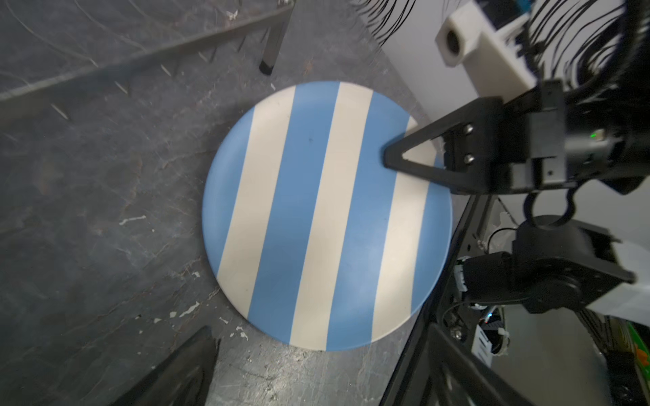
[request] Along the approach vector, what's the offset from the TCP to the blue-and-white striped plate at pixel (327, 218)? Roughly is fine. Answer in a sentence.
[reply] Only counting the approach direction, the blue-and-white striped plate at pixel (327, 218) is forward of the fingertip plane by 0.10m.
